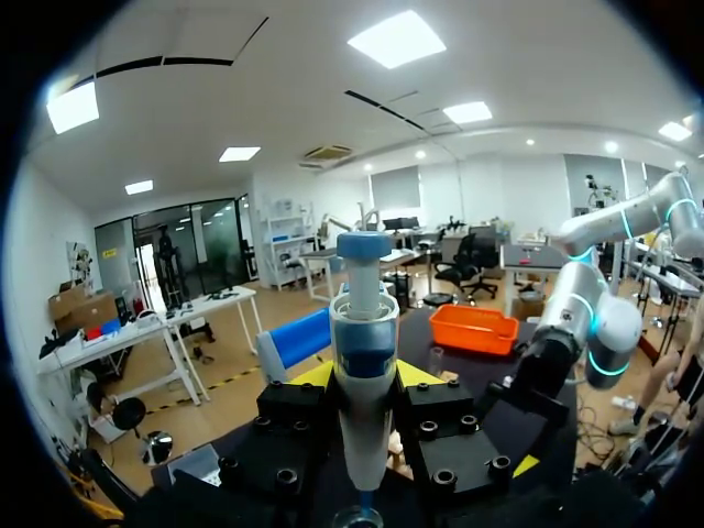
Of point (391, 201) and point (549, 199), the more distant from the viewpoint is point (391, 201).
In this image, the depth of point (233, 435) is roughly 1.3 feet.
distance from point (549, 199) to point (509, 426) is roughly 17.0 feet
In this photo, of point (252, 414) and point (446, 99), the one closer to the camera is point (252, 414).
Of point (509, 426) and point (421, 116), nearest the camera position is point (509, 426).
The segment joining point (446, 99) and point (252, 414) has a length of 12.1 feet.
